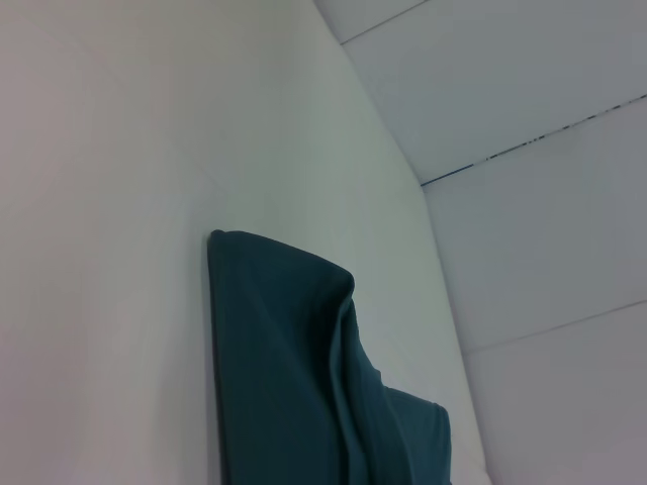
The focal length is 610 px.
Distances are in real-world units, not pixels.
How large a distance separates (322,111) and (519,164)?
1.729 ft

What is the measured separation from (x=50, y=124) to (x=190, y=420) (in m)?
0.154

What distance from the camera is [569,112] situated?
1.075m

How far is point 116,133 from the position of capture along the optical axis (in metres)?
0.329

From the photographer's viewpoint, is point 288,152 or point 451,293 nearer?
point 288,152

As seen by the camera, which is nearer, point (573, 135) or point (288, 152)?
point (288, 152)

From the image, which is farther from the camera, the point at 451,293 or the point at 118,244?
the point at 451,293

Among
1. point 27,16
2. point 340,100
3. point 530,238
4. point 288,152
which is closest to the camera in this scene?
point 27,16

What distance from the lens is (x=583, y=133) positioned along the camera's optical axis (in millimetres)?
1076

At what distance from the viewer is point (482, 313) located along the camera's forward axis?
1026 millimetres

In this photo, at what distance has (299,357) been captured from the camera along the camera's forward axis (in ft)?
1.208

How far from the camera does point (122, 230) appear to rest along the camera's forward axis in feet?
0.998

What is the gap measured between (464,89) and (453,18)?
5.36 inches

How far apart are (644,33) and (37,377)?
3.369 ft

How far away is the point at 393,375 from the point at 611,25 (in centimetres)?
68.2

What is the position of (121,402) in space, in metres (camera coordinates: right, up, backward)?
(-0.082, -0.066, -0.262)

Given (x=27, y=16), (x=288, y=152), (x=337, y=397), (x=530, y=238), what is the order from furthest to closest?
(x=530, y=238)
(x=288, y=152)
(x=337, y=397)
(x=27, y=16)

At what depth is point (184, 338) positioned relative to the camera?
31.9cm

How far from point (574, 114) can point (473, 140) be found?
17.2 centimetres

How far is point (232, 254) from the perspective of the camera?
0.375m

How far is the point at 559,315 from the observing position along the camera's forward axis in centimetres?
95.0

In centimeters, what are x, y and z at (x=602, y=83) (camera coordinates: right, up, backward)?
(47.3, 27.1, -103.1)

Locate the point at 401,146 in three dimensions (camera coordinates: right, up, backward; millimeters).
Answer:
(158, 186, -1140)
